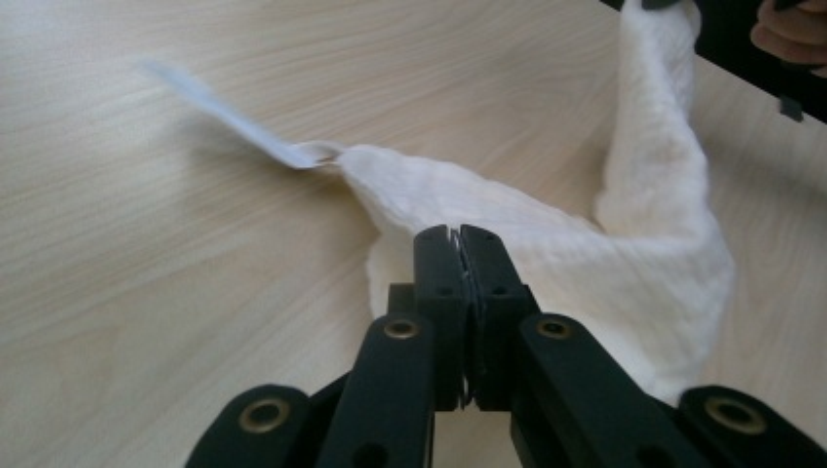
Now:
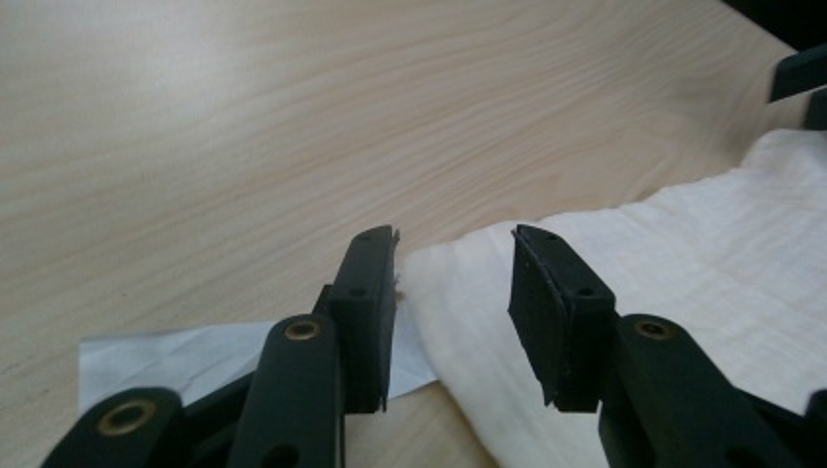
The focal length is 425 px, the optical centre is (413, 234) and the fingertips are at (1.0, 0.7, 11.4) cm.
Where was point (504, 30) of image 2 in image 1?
[385, 32]
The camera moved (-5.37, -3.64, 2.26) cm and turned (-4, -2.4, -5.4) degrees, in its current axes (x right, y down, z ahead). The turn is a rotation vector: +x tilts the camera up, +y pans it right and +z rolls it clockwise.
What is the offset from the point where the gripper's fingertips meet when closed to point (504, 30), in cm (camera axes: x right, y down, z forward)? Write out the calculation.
In image 1: (385, 32)
Lens distortion: small
Without the rotation = (385, 32) rotated by (4, 2.4, 5.4) degrees = (423, -6)
Parallax in x = 423 − 504 = -81 px
Pixels from centre = 423 − 413 = 10 px
Depth = (focal length × move right − pixels from centre × move ahead) ÷ parallax = (425 × (-5.37) − 10 × 2.26) ÷ (-81) = (-2282.25 − 22.6) ÷ (-81) = -2304.85 ÷ (-81) = 28.5 cm
Right of the camera ≈ 6.1 cm
Down from the camera ≈ -13.8 cm
From the fingertips = (right, down, depth) − fingertips = (6.1, -13.8, 28.5) − (1.0, 0.7, 11.4) = (5.1, -14.5, 17.1) cm
Between the fingers? no
